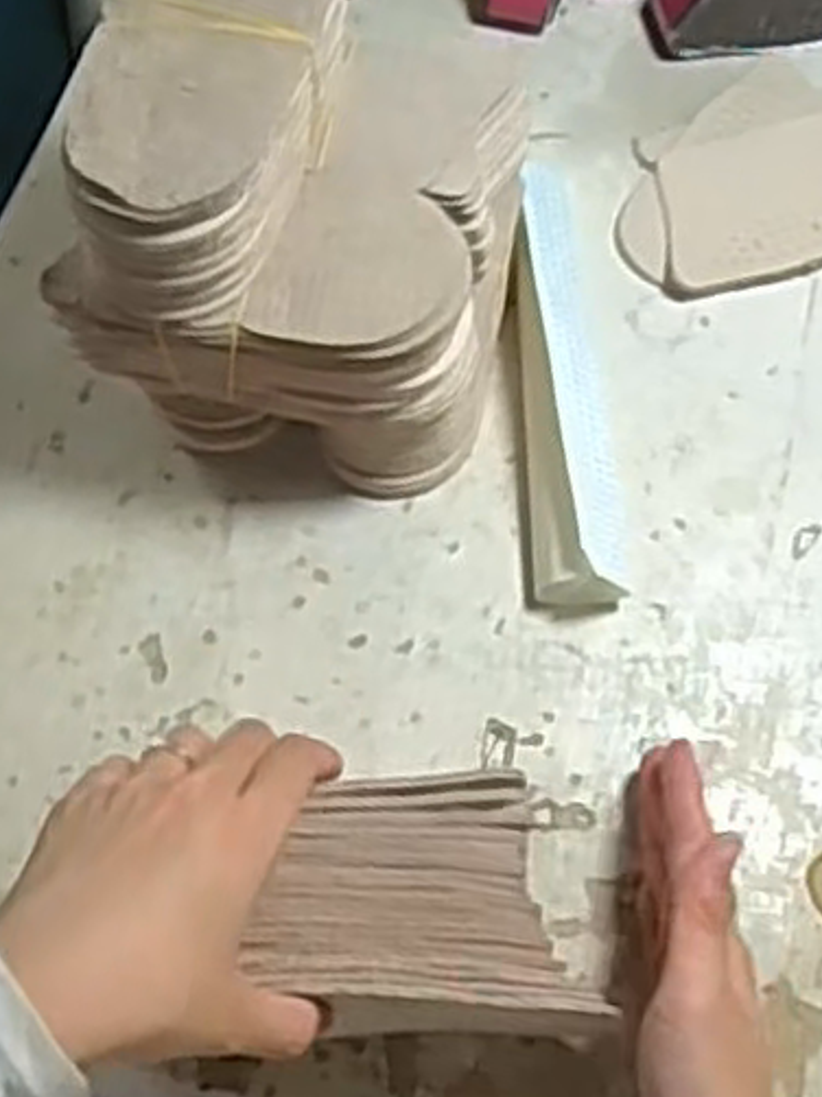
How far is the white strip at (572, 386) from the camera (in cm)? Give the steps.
Edge pixels: (552, 166), (580, 615)
Physical size ≈ 19.0 cm
Apparent size = √((580 - 552)² + (615 - 166)²) = 450 px
Focal length ≈ 1480 px
Distance = focal length × physical size / apparent size = 1480 × 19.0 / 450 = 62.5 cm
